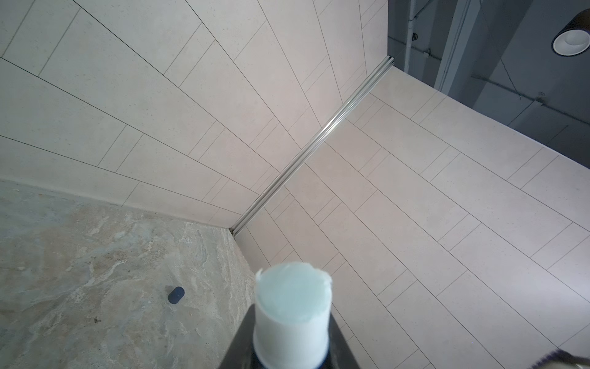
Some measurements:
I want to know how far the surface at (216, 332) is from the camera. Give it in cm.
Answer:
Roughly 49.5 cm.
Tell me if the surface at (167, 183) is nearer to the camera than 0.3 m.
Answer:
No.
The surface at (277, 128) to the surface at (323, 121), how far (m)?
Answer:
Roughly 0.231 m.
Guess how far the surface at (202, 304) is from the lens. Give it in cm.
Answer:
Roughly 52.5 cm.
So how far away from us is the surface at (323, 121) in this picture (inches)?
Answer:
Roughly 33.9 in.
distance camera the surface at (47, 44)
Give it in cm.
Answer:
Roughly 33.3 cm.
